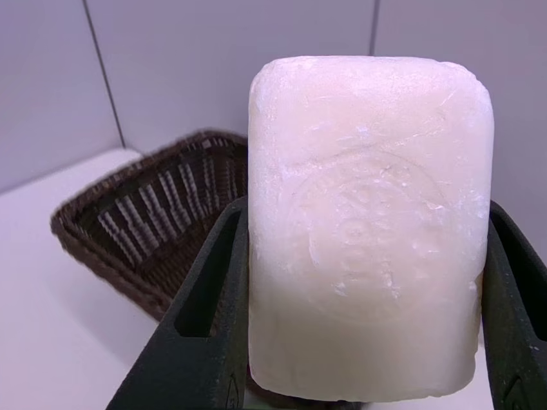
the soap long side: 9.0 cm
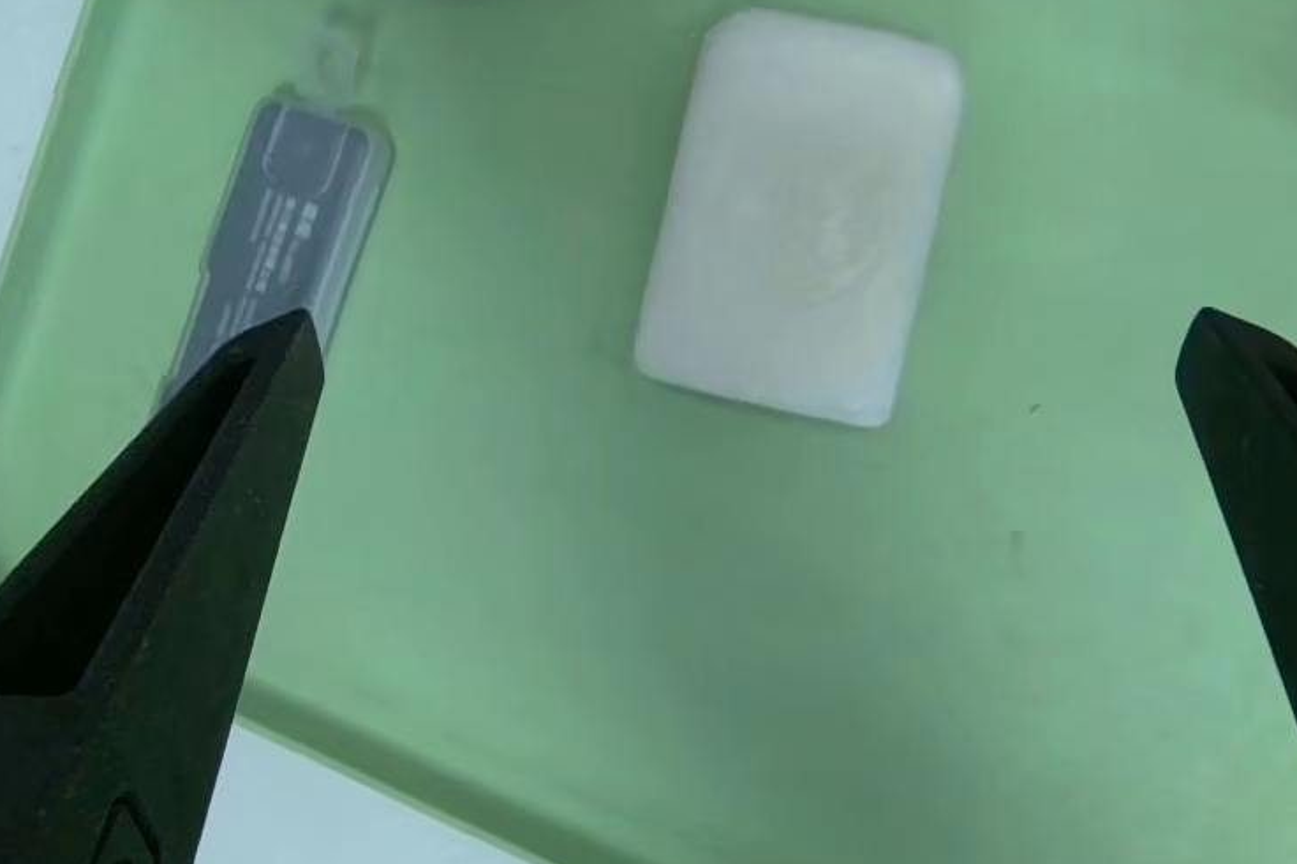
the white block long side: 8.5 cm
